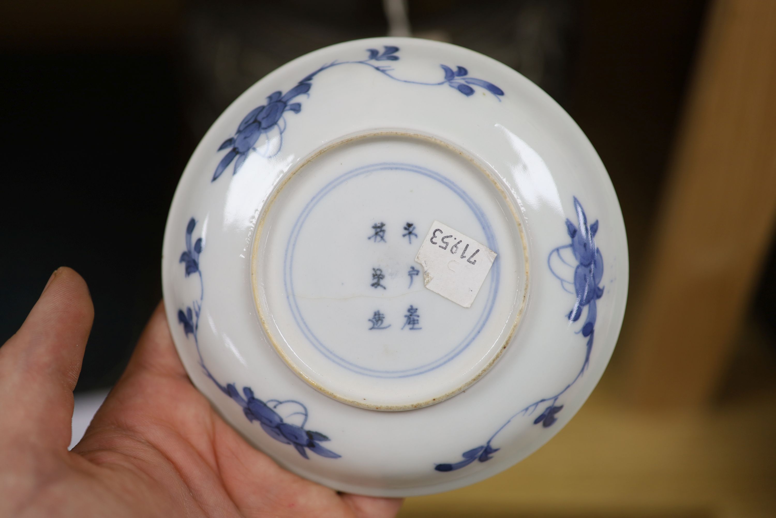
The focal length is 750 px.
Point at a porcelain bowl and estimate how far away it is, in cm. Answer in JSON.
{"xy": [395, 267], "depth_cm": 21.9}
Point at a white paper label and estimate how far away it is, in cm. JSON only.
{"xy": [454, 264], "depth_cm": 21.8}
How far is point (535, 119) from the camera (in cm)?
23.1
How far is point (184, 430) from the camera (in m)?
0.259
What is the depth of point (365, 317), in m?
0.219
